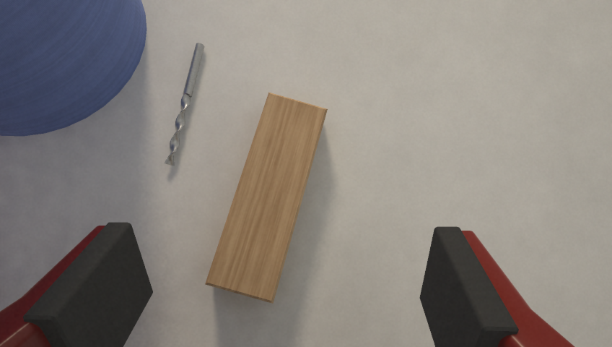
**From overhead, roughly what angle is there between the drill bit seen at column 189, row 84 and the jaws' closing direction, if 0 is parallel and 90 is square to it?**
82 deg

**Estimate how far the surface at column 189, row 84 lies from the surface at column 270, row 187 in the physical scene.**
53 mm

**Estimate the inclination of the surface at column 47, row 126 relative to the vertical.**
0 deg

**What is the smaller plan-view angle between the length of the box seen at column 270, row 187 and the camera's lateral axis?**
75 deg

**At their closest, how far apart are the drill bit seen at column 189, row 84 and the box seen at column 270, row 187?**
27 mm

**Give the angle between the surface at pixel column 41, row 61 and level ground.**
90 deg

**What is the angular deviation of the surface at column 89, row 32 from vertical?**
0 deg

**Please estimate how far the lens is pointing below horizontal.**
76 deg

